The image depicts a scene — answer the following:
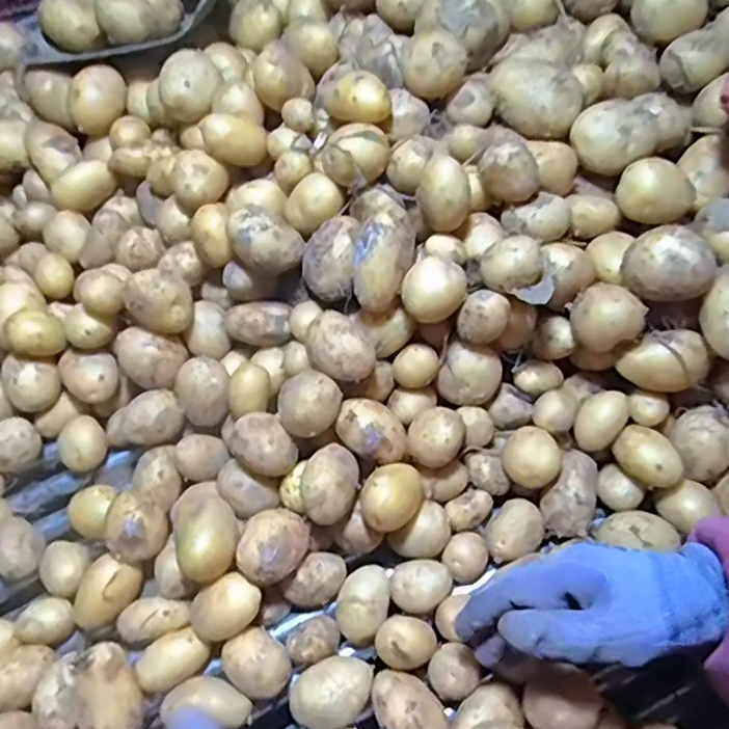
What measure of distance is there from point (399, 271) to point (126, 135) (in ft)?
1.013

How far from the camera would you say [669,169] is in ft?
1.410

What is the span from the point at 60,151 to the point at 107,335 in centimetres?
20.8

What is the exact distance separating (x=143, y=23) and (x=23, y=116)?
6.16 inches

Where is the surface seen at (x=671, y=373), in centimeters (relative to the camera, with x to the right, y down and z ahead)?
(21.0, 0.6, 42.5)

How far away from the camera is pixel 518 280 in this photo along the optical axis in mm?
413

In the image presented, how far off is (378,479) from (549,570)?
123 mm

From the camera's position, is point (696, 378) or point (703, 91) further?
point (703, 91)

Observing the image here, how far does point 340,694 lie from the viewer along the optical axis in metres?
0.384

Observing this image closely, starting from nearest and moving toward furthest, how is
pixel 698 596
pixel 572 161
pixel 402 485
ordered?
pixel 698 596 → pixel 402 485 → pixel 572 161

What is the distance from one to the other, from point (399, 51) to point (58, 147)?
32.2cm

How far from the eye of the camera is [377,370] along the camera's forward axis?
457 mm

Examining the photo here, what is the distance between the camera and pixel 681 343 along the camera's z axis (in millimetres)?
418

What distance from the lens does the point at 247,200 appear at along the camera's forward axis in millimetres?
476

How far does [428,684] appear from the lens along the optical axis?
0.400 metres

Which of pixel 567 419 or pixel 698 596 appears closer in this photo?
pixel 698 596

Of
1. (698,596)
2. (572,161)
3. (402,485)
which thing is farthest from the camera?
(572,161)

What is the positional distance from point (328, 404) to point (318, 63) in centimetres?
29.8

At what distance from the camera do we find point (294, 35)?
525 millimetres

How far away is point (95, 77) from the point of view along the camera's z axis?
0.546 m

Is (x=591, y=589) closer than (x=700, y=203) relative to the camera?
Yes

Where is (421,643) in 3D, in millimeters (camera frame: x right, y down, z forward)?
(36, 179, 398)

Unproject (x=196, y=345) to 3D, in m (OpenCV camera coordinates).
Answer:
(-0.133, -0.015, 0.493)
